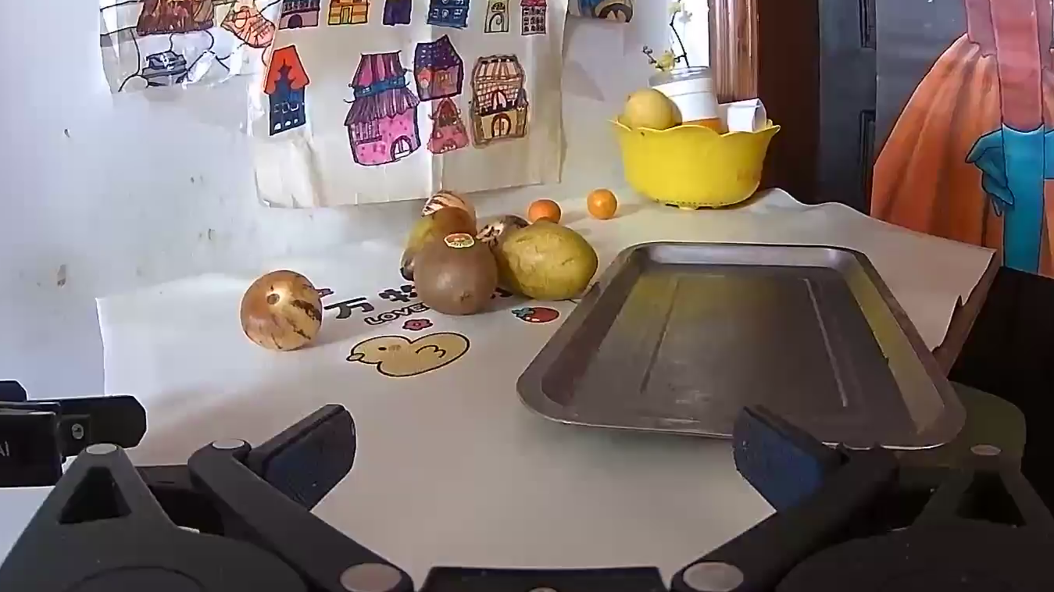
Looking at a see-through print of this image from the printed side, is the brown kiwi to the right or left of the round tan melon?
Right.

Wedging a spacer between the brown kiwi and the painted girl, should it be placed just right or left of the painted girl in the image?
Left.

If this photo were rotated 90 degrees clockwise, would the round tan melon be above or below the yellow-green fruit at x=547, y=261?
Above.

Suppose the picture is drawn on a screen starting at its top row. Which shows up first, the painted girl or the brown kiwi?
The painted girl.

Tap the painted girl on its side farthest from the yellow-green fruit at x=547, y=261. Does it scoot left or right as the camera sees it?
Left.

